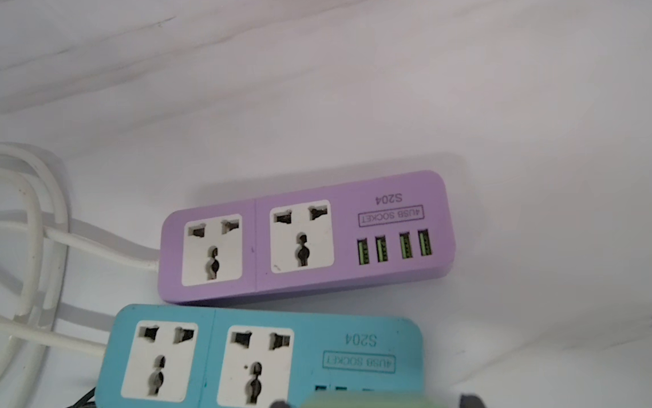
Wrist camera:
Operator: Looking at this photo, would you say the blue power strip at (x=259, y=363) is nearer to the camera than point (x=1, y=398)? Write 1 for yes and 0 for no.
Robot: 1
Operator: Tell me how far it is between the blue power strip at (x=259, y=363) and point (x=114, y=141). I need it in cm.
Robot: Somewhere around 19.4 centimeters.
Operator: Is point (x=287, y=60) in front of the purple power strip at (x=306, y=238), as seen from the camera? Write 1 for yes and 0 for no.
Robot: 0
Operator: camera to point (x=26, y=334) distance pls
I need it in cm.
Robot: Close to 23.9 centimeters.
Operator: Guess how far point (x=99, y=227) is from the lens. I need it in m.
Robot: About 0.271 meters from the camera.
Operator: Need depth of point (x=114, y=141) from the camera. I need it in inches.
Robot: Its depth is about 11.5 inches.
